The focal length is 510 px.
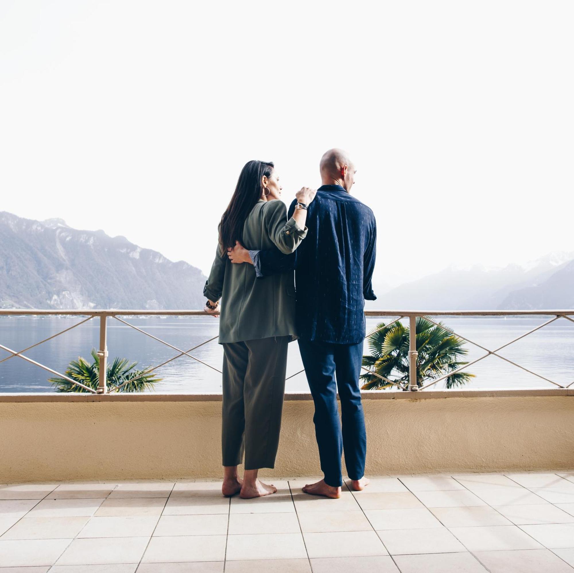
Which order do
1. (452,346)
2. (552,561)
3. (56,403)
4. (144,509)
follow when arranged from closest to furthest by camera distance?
(552,561), (144,509), (56,403), (452,346)

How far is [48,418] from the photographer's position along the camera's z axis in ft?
8.30

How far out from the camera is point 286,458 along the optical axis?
2582 mm

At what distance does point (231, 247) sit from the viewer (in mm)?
2301

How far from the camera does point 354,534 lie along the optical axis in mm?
1872

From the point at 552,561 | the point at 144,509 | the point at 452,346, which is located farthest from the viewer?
the point at 452,346

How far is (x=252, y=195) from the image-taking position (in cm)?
231

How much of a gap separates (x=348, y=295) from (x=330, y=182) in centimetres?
55

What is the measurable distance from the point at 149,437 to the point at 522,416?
6.38ft

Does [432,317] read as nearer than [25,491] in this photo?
No

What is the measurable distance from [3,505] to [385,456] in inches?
69.8

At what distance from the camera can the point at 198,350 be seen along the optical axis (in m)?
54.1

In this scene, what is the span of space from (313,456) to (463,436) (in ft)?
2.60

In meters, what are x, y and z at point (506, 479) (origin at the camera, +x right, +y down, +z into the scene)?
(1.09, 0.96, 2.54)

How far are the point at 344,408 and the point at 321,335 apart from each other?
0.37 meters

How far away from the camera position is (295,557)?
1.69m

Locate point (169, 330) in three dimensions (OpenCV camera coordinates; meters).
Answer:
(-18.32, 6.89, 79.62)

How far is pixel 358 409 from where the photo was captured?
230cm

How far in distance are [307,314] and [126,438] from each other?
1.15m

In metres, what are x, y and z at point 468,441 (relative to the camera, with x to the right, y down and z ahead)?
(0.95, 0.81, 2.67)

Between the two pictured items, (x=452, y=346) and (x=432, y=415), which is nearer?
(x=432, y=415)

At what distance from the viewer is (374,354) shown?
6934mm
